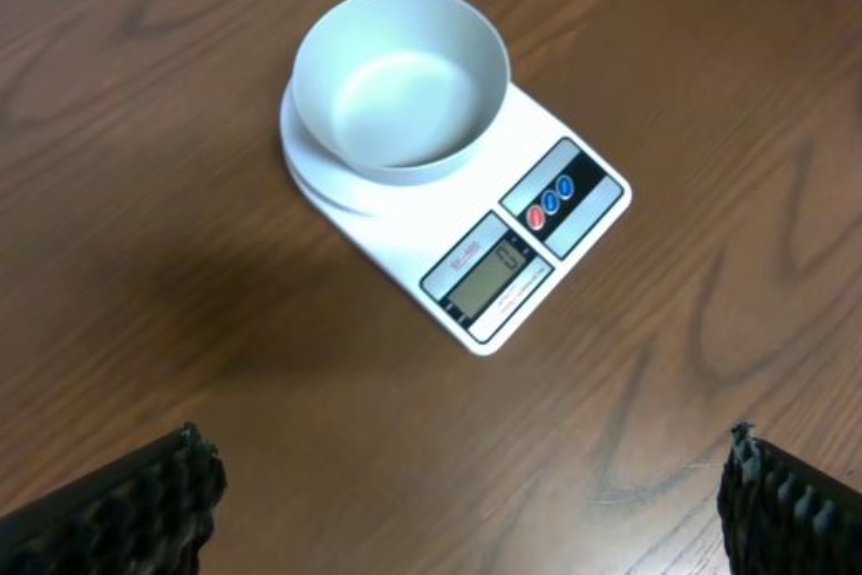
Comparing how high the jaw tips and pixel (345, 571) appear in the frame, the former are higher.
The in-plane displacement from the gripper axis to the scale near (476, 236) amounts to 0.1cm to the right and 5.4cm down.
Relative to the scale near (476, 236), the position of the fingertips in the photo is lower.
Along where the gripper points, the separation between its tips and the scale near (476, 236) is 24.4cm.
